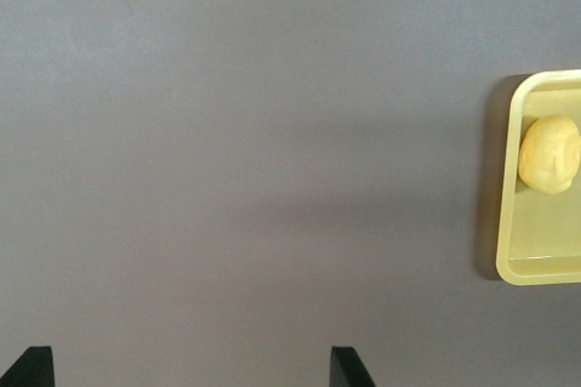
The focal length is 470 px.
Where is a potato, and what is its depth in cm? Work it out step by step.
Position in the image: (551, 154)
Edges: (543, 194), (556, 116)
Apparent size = √((556 − 543)² + (194 − 116)²) = 79 px
Real size ≈ 8.7 cm
Distance = focal length × real size ÷ apparent size = 470 × 8.7 ÷ 79 = 51.8 cm
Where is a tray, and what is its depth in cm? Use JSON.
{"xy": [510, 223], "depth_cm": 56.9}
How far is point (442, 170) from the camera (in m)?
0.571
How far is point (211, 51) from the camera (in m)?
0.545
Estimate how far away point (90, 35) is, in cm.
53.8
